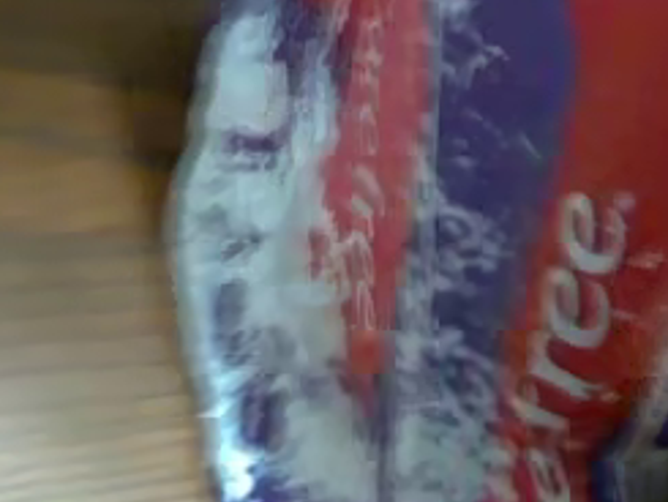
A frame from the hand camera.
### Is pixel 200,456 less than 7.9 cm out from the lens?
No

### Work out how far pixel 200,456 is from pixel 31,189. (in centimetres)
6.6 cm

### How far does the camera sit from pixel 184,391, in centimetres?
18.5 cm

